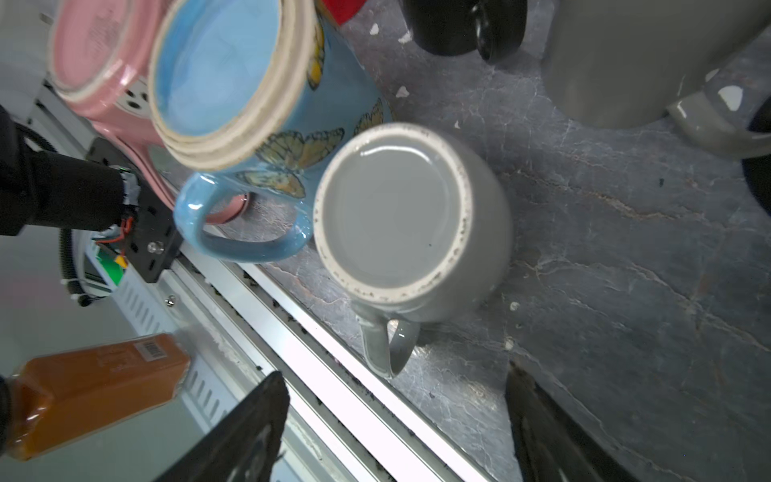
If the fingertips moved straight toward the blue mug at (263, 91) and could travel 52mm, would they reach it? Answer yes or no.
no
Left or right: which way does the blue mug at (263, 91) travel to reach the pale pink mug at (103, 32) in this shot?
left
